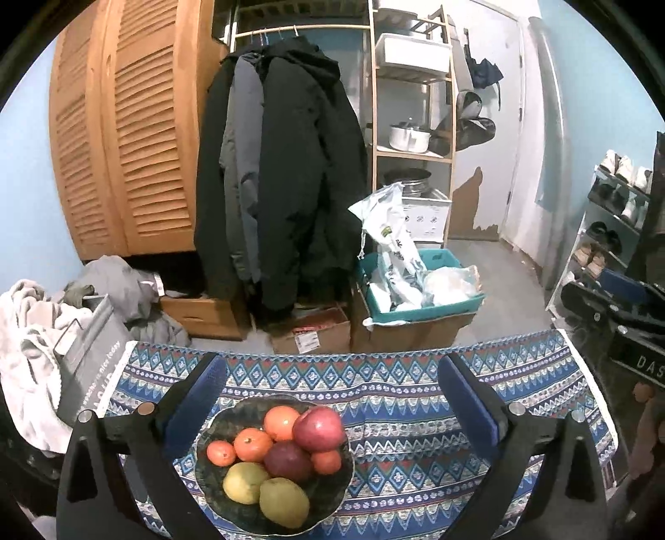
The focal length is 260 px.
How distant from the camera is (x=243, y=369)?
460 millimetres

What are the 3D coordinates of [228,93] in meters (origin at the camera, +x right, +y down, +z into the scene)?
(-0.266, -0.485, 0.490)

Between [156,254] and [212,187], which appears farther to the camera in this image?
[156,254]

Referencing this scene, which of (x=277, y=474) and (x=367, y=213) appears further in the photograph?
(x=367, y=213)

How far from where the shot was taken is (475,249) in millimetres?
1668

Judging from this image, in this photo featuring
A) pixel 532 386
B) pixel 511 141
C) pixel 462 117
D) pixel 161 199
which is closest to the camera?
pixel 532 386

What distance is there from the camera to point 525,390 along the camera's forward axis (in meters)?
0.397

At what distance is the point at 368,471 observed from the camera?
11.51 inches

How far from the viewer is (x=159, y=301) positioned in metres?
0.856

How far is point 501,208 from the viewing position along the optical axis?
1633 millimetres

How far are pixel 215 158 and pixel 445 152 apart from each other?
2.514ft

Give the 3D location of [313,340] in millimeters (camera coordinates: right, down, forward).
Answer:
(-58, 203, 838)

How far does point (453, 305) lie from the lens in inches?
25.57

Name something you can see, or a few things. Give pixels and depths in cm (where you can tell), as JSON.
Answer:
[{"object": "grey box", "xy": [91, 353]}, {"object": "wooden shelf", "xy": [414, 156], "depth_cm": 75.3}, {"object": "patterned blue tablecloth", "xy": [415, 420], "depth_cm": 37.8}, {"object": "dark bowl", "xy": [245, 405], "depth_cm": 38.1}]

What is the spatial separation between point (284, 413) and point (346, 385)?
0.136m

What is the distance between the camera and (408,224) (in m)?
0.848

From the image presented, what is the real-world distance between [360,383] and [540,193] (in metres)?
1.870
